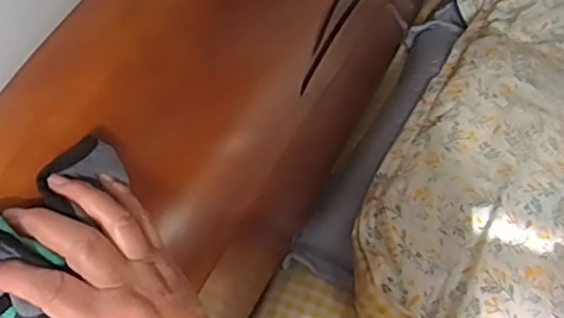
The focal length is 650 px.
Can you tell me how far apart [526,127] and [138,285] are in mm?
772

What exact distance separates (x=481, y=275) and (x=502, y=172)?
0.16 m

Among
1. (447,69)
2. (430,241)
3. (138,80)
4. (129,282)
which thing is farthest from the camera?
(447,69)

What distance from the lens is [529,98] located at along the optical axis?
1.01 metres

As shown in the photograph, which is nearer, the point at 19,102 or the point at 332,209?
the point at 19,102

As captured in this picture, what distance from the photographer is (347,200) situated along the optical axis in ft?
3.20

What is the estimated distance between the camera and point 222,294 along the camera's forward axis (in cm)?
87.7

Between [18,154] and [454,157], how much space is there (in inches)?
27.88

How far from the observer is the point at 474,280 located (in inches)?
34.43

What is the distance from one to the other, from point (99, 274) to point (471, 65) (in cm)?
80.7

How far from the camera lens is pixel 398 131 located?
995mm

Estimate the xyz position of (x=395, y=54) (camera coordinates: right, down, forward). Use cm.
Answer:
(20.2, -18.9, 118.3)

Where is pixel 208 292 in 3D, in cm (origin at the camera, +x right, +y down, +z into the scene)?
(-9.9, 17.7, 87.2)

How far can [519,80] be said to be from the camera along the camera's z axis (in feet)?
3.35

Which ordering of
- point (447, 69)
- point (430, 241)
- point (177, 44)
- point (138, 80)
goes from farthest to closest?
point (447, 69), point (430, 241), point (177, 44), point (138, 80)

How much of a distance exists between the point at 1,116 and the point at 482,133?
0.75 metres

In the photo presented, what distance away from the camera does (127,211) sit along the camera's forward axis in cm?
38.3

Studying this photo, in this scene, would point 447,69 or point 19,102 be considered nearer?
point 19,102

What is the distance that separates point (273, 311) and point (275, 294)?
0.03 meters

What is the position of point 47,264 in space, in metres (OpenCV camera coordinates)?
(-0.127, 0.057, 0.348)

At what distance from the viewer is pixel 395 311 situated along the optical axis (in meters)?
0.82

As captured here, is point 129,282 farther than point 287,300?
No

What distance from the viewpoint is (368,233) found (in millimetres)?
884
